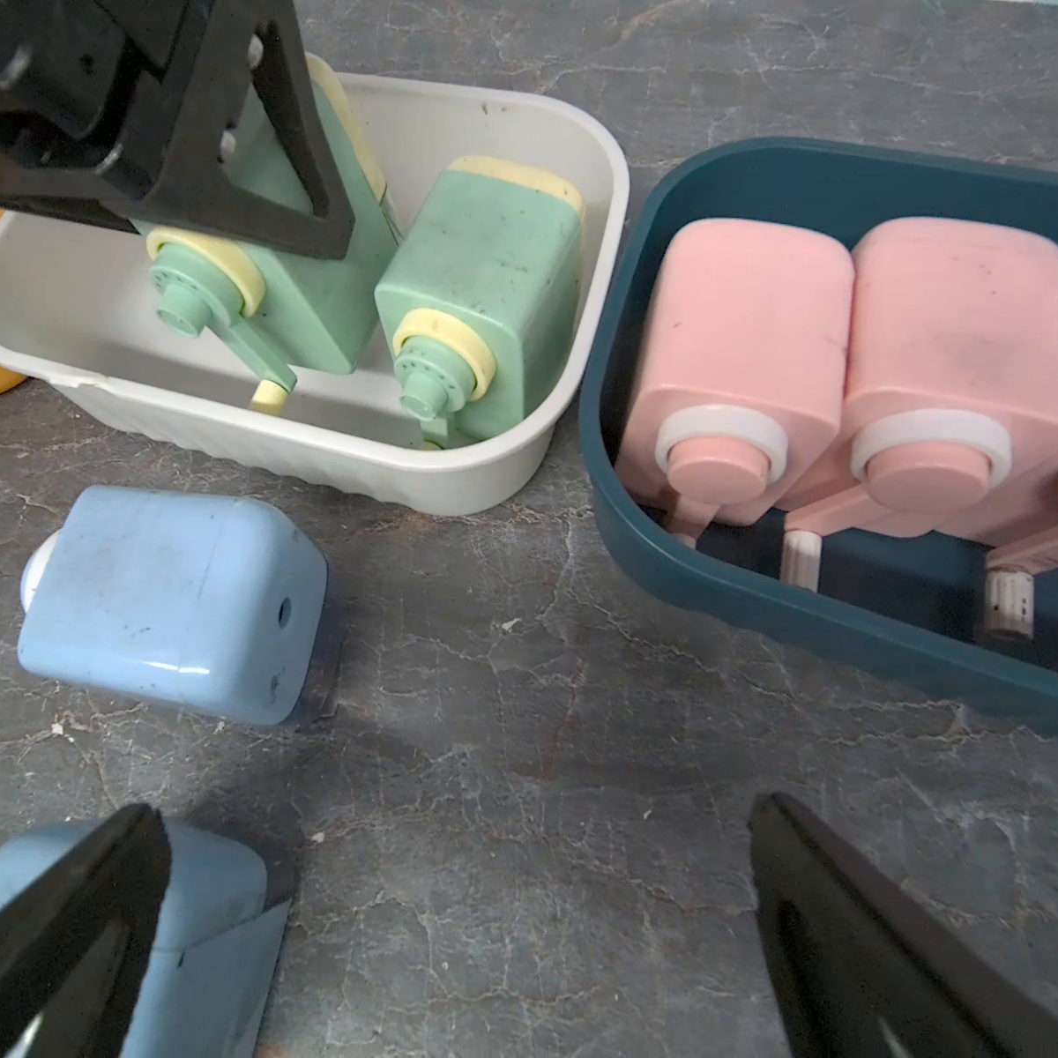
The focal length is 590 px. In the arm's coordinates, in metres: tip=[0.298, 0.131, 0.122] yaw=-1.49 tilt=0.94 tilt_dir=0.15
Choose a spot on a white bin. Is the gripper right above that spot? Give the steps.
White bin: pixel (55, 302)
Going straight down, the gripper lands at: (487, 844)
Gap right in the image ≈ -0.189 m
Gap up in the image ≈ 0.202 m
Image right, in the arm's axes = (cos(yaw), sin(yaw)) = (cos(-1.49), sin(-1.49)) = (0.081, -0.997)
Image up, in the arm's axes = (-sin(yaw), cos(yaw)) = (0.997, 0.081)
Move = gap right × image right + gap up × image up = -0.189 × (0.081, -0.997) + 0.202 × (0.997, 0.081) = (0.186, 0.205) m
Goal = tip + move = (0.298, 0.131) + (0.186, 0.205) = (0.484, 0.336) m
Length of the move = √(0.186² + 0.205²) = 0.277 m
Lined up (within 0.02 m)? 0.277 ≥ 0.02, so no
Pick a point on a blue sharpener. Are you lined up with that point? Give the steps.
Blue sharpener: pixel (178, 604)
Going straight down, the gripper lands at: (487, 844)
Gap right in the image ≈ -0.075 m
Gap up in the image ≈ 0.052 m
Image right, in the arm's axes = (cos(yaw), sin(yaw)) = (cos(-1.49), sin(-1.49)) = (0.081, -0.997)
Image up, in the arm's axes = (-sin(yaw), cos(yaw)) = (0.997, 0.081)
Move = gap right × image right + gap up × image up = -0.075 × (0.081, -0.997) + 0.052 × (0.997, 0.081) = (0.046, 0.079) m
Goal = tip + move = (0.298, 0.131) + (0.046, 0.079) = (0.344, 0.210) m
Length of the move = √(0.046² + 0.079²) = 0.091 m
Lined up (within 0.02 m)? 0.091 ≥ 0.02, so no
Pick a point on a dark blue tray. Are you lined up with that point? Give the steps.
Dark blue tray: pixel (872, 189)
Going straight down, the gripper lands at: (487, 844)
Gap right in the image ≈ 0.150 m
Gap up in the image ≈ 0.202 m
Image right, in the arm's axes = (cos(yaw), sin(yaw)) = (cos(-1.49), sin(-1.49)) = (0.081, -0.997)
Image up, in the arm's axes = (-sin(yaw), cos(yaw)) = (0.997, 0.081)
Move = gap right × image right + gap up × image up = 0.150 × (0.081, -0.997) + 0.202 × (0.997, 0.081) = (0.214, -0.133) m
Goal = tip + move = (0.298, 0.131) + (0.214, -0.133) = (0.512, -0.002) m
Length of the move = √(0.214² + (-0.133)²) = 0.252 m
Lined up (within 0.02 m)? 0.252 ≥ 0.02, so no
